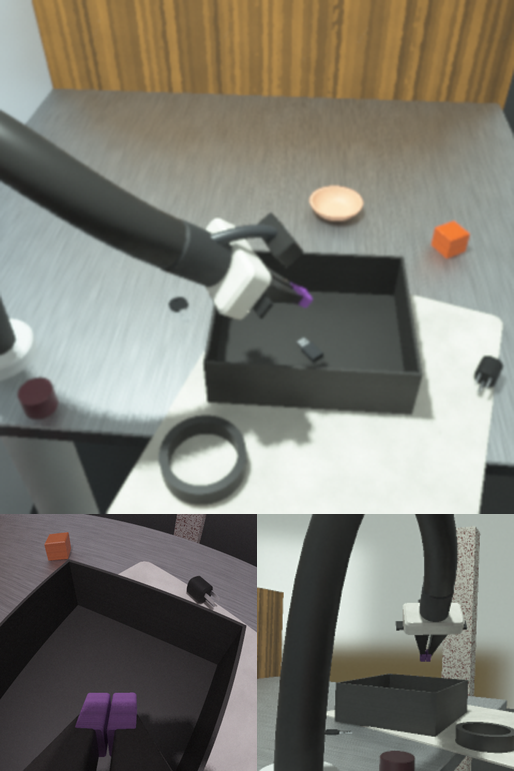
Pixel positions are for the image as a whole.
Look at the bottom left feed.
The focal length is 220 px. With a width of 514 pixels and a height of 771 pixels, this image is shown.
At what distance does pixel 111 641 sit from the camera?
0.259 metres

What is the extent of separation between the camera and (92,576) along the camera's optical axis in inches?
9.26

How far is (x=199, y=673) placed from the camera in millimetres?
237

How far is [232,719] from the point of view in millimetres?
208

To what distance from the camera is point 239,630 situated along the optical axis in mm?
189

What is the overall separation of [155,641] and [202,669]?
0.065 metres

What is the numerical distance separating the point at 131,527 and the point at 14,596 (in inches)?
11.38

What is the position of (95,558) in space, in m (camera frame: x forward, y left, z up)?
(0.367, 0.058, 0.147)

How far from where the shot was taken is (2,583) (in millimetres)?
334

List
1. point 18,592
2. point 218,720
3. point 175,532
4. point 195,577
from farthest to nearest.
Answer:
1. point 175,532
2. point 18,592
3. point 195,577
4. point 218,720

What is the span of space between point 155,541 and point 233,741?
0.373m

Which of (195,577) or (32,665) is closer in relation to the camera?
(32,665)

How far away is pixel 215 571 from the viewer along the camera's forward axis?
35.6 cm

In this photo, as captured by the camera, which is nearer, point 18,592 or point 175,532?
point 18,592

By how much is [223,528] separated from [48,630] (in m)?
2.471

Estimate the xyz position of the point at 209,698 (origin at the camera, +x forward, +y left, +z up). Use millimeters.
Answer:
(202, -79, -55)

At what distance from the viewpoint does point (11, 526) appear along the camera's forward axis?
469 mm
